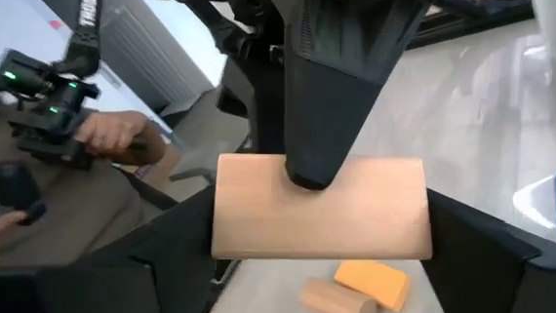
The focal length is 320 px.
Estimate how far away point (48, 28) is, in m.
2.31
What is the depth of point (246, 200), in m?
0.09
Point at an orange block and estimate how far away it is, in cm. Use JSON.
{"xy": [365, 275], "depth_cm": 27.2}
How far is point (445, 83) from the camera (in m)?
0.43
